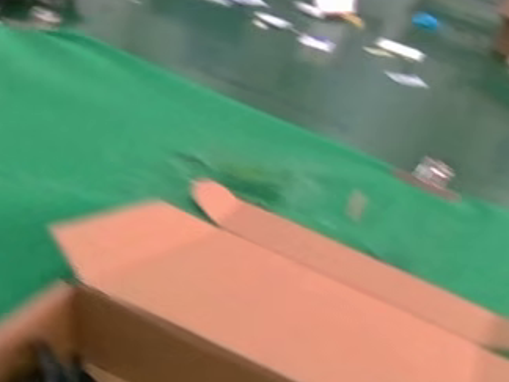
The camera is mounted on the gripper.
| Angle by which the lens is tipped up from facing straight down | 60 deg |
